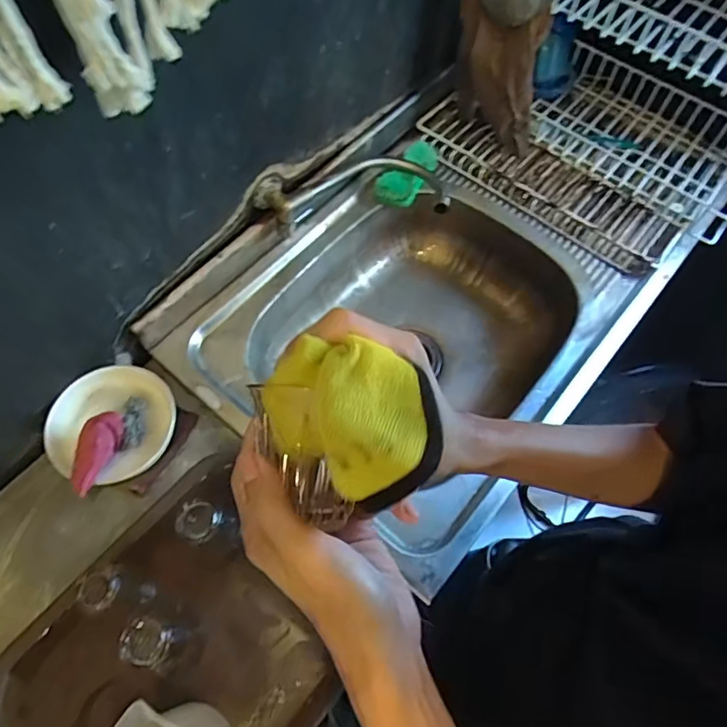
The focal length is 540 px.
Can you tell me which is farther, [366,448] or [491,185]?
[491,185]

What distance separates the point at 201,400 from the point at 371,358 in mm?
528

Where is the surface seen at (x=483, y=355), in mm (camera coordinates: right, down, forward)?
(208, -14, 950)

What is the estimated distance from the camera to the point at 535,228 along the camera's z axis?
0.885 m

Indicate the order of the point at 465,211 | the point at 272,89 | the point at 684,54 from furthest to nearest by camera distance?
the point at 465,211 > the point at 684,54 > the point at 272,89

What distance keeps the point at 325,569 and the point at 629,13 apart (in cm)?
81.5

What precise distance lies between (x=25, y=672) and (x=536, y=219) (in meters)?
0.905

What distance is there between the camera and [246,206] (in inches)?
29.56

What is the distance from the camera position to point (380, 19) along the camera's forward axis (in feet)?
2.372

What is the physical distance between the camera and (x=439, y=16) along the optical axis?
768 millimetres

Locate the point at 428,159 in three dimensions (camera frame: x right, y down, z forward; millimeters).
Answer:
(111, -348, 928)

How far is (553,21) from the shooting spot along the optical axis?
2.749 ft

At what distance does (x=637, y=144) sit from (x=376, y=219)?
0.475 m

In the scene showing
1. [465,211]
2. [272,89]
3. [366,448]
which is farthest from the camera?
[465,211]

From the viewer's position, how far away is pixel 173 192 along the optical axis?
0.627 metres

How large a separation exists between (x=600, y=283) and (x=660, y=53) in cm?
31.5

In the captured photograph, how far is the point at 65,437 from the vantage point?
0.667 meters

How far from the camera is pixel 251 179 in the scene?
0.726 m

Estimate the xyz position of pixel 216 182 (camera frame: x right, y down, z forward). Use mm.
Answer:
(-184, -227, 683)

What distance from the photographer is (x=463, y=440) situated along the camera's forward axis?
323 millimetres

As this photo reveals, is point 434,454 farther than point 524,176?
No

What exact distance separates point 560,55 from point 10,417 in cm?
101.1
